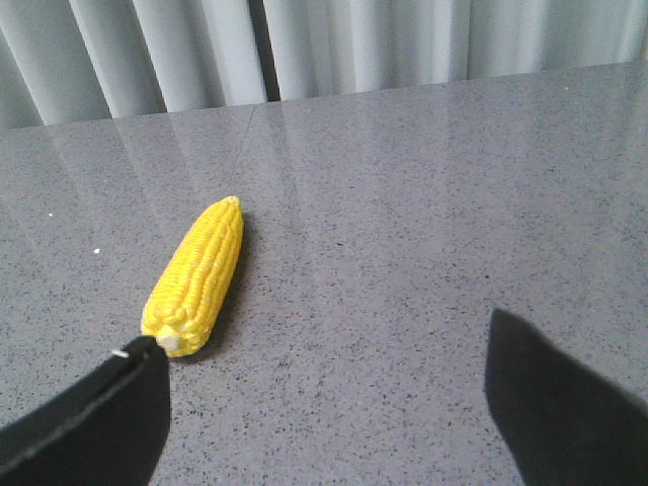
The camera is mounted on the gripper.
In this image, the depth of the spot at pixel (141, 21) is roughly 0.681 meters.
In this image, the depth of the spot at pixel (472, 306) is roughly 0.361 meters.
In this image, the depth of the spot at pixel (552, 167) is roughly 0.498 meters.
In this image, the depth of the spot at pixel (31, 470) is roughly 0.066 meters.
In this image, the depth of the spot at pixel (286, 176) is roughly 0.551 meters.
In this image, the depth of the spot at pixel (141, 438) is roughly 0.100 meters.
